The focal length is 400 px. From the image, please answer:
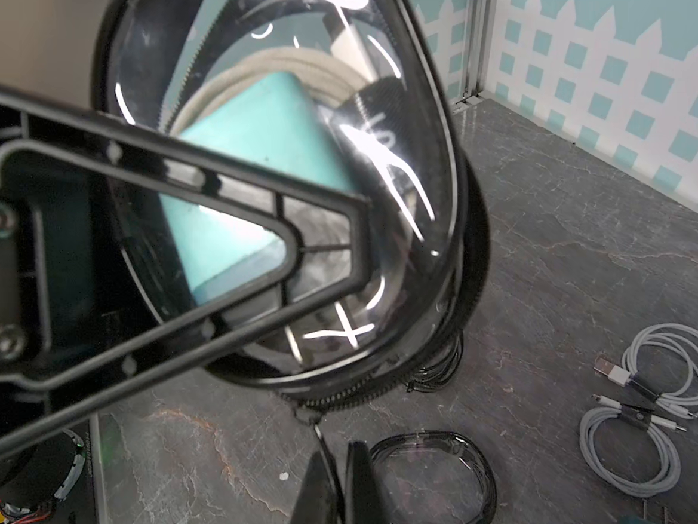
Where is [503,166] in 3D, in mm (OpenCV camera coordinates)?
(226, -133, 598)

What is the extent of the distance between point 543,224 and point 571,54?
27.3 centimetres

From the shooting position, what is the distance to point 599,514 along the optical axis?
326mm

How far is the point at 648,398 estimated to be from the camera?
367 millimetres

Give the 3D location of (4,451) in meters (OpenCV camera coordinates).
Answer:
(-0.060, 0.030, 0.067)

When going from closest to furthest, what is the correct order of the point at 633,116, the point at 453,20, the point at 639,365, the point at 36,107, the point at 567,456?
the point at 36,107
the point at 567,456
the point at 639,365
the point at 633,116
the point at 453,20

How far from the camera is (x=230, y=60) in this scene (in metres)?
0.089

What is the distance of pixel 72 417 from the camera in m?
0.068

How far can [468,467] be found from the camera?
0.355 metres

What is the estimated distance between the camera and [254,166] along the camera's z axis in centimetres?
7.1

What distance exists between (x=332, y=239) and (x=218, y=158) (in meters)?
0.024

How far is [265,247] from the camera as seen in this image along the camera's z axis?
0.249 feet

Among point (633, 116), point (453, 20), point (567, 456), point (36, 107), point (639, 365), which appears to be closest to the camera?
point (36, 107)

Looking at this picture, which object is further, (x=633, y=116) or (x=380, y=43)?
(x=633, y=116)

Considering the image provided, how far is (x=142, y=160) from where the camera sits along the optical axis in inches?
2.84

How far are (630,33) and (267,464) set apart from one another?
2.116ft

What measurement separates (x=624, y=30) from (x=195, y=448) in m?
0.692

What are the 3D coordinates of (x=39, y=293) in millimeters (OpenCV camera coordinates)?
(-59, 5, 74)

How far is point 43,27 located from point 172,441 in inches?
15.15

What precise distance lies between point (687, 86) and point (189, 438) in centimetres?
67.6

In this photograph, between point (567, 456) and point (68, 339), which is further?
point (567, 456)

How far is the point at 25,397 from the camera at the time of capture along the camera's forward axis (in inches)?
2.73

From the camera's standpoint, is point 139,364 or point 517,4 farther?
point 517,4
